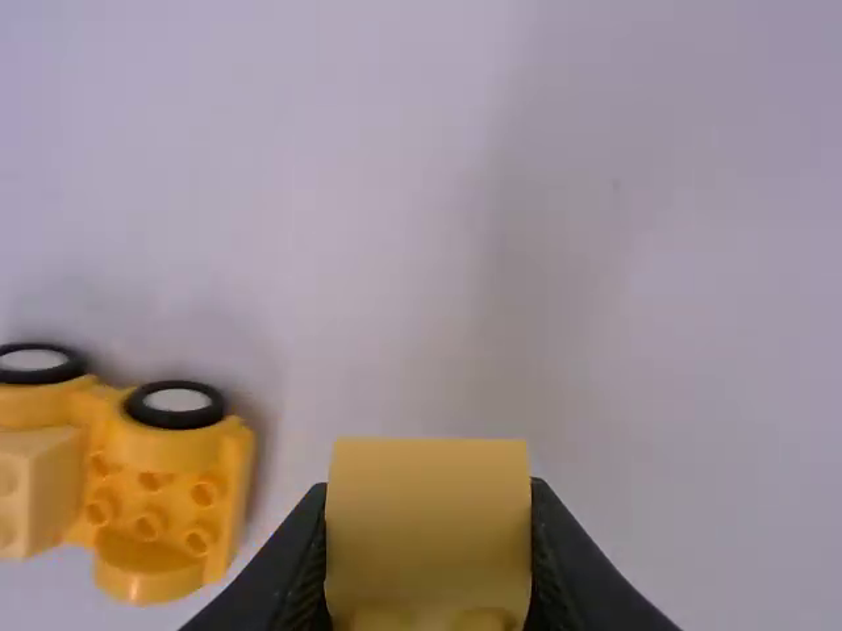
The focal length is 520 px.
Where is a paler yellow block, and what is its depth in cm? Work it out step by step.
Location: (42, 493)
Edge pixels: (42, 427), (42, 552)
Size in the image = 552 - 427 = 125 px
Physical size: about 3.5 cm
Distance = focal length * physical size / size in the image = 520 * 3.5 / 125 = 14.6 cm
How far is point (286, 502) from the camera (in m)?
0.170
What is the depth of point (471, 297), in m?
0.148
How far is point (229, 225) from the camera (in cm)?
15.3
